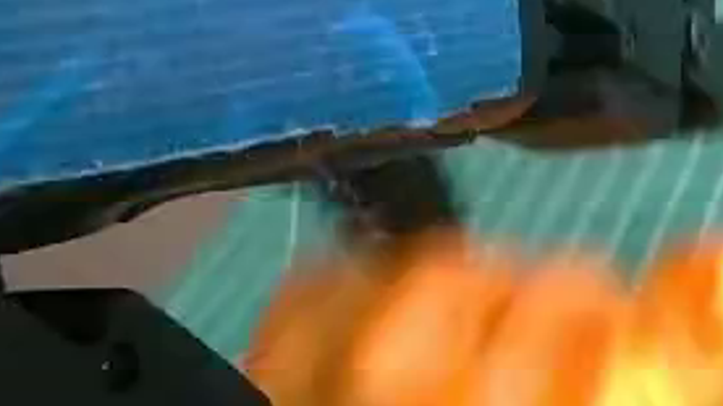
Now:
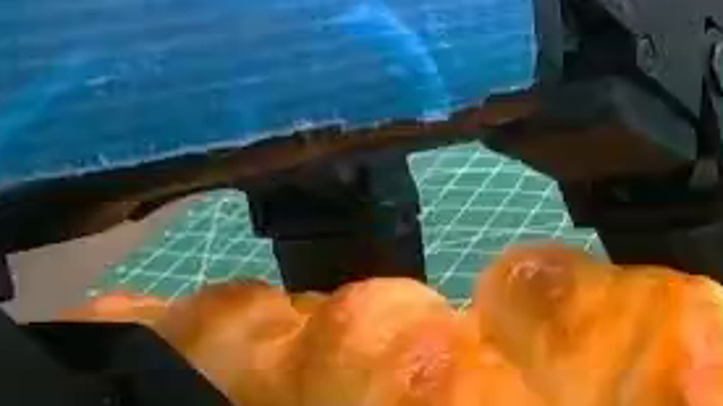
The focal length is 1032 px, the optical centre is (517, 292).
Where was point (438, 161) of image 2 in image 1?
hidden
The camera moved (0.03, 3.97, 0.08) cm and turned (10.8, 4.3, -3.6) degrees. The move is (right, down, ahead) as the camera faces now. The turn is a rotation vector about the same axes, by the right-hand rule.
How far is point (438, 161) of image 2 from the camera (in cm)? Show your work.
In image 1: hidden, so can't triangulate
Depth ≈ 28.6 cm
